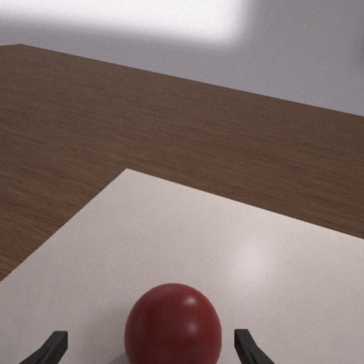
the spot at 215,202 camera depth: 39cm
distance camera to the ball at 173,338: 16cm
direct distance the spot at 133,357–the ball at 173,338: 3cm
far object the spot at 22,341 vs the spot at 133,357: The spot at 22,341
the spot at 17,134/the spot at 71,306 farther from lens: The spot at 17,134
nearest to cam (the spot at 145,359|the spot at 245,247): The spot at 145,359
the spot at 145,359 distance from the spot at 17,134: 236cm
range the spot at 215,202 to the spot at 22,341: 26cm
